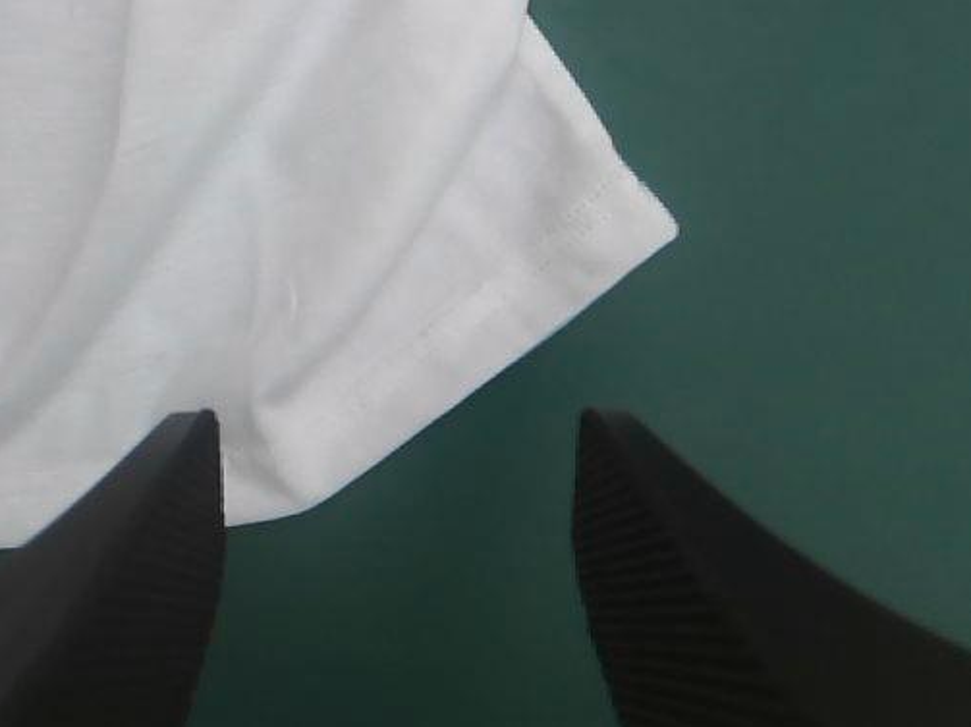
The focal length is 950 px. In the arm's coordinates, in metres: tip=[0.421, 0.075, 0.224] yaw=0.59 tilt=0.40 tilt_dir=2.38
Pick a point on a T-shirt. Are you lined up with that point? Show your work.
T-shirt: pixel (174, 110)
Spot straight below the gripper: (426, 364)
Offset right in the picture ≈ -0.069 m
Offset up in the picture ≈ 0.066 m
Picture right, in the arm's axes = (cos(yaw), sin(yaw)) = (cos(0.59), sin(0.59)) = (0.831, 0.556)
Picture up, in the arm's axes = (-sin(yaw), cos(yaw)) = (-0.556, 0.831)
Move = offset right * picture right + offset up * picture up = -0.069 * (0.831, 0.556) + 0.066 * (-0.556, 0.831) = (-0.094, 0.016) m
Goal = tip + move = (0.421, 0.075) + (-0.094, 0.016) = (0.327, 0.091) m
Length of the move = sqrt((-0.094)^2 + 0.016^2) = 0.095 m
Lined up (within 0.02 m)? 0.095 >= 0.02, so no
